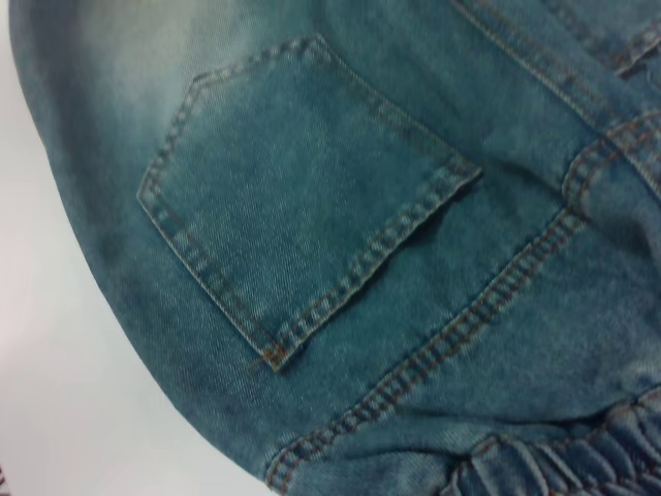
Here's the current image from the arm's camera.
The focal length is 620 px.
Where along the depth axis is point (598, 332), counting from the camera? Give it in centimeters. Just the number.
22.1

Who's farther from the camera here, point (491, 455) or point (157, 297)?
point (157, 297)

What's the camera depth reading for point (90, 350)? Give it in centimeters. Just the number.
28.0

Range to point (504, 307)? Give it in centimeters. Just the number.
23.5

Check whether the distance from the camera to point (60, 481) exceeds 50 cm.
no

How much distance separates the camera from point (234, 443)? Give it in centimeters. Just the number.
24.6

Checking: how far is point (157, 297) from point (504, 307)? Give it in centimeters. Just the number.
15.0

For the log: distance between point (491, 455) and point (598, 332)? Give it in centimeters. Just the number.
5.7

